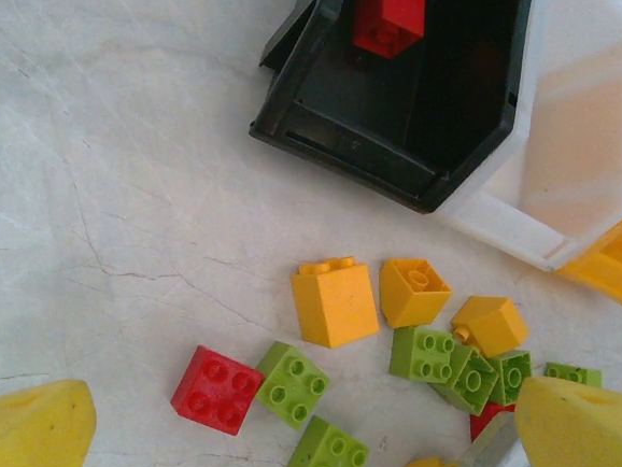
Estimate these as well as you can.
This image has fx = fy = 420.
To grab the red lego seen at (214, 395), should the operator jog the gripper to the right or left, as seen in the camera image? left
To shove the green lego seen at (420, 353) toward the middle of the image, which side of it do you press on, left or right? right
Which side of the green lego seen at (420, 353) would I tap, right or left as seen in the image, to move it closer to the red lego seen at (214, 395)? right
